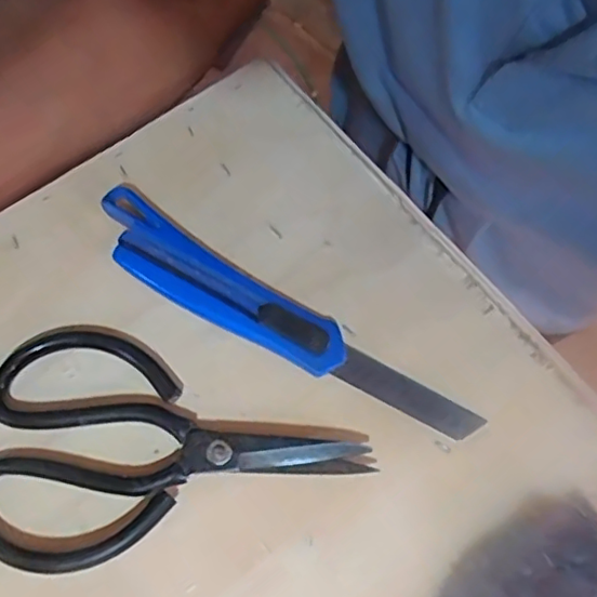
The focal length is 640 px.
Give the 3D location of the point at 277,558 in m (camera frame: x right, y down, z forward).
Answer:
(-0.010, 0.125, 0.305)

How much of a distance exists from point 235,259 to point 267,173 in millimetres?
61

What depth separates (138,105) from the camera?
0.39 m

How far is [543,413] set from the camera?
1.097 feet

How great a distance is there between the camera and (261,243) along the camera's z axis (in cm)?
36.1

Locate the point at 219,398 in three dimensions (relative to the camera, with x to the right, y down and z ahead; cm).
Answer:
(-4.1, 5.2, 33.0)

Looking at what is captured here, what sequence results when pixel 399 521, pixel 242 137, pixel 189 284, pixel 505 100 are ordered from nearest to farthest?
pixel 505 100, pixel 399 521, pixel 189 284, pixel 242 137

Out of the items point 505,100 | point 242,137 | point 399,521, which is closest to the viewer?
point 505,100

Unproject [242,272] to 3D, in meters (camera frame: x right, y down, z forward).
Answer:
(-0.031, -0.015, 0.353)

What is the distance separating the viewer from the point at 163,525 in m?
0.30

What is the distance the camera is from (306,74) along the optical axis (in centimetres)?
181.3

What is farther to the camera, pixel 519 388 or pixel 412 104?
pixel 412 104

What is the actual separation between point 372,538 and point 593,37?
23.3 cm

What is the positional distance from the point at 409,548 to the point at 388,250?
159 mm

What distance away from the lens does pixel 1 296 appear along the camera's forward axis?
34.9 cm

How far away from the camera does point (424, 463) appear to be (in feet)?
1.06

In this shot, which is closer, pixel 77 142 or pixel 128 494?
pixel 128 494

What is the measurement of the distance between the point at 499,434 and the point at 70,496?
0.21 m

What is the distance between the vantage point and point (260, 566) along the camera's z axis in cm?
30.4

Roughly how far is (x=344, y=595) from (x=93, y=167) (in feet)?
0.89

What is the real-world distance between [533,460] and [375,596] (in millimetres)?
104

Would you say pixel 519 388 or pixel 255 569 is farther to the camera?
pixel 519 388

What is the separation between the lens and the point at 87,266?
35.9 centimetres
